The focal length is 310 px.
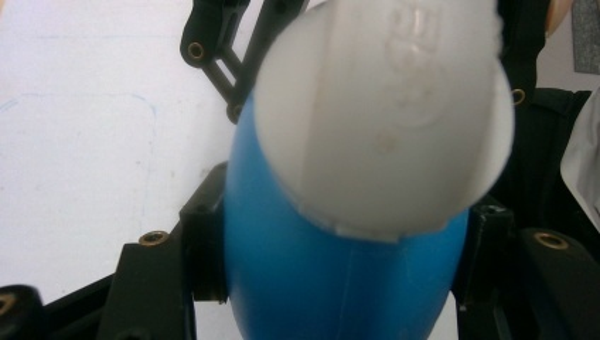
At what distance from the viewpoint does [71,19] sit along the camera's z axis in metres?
0.35

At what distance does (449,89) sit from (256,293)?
0.06m

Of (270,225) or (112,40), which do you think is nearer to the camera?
(270,225)

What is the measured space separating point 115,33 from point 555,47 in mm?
1250

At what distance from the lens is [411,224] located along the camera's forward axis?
60 mm

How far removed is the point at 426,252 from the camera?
69mm

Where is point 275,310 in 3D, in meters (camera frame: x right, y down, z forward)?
(-0.006, 0.034, 0.074)

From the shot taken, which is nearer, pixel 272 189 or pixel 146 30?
pixel 272 189

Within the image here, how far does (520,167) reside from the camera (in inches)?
16.61

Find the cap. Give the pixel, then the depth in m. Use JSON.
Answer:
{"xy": [385, 106], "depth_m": 0.056}

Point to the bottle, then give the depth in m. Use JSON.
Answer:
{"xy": [319, 269], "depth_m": 0.068}

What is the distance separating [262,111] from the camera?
0.07 m

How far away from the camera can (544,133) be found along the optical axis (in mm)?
412

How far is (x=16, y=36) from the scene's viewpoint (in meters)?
0.35

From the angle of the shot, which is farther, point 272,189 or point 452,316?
point 452,316

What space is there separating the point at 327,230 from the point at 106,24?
0.41 metres

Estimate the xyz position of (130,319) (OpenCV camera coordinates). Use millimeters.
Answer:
(-29, 26, 52)

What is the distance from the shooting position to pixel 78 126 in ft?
1.07
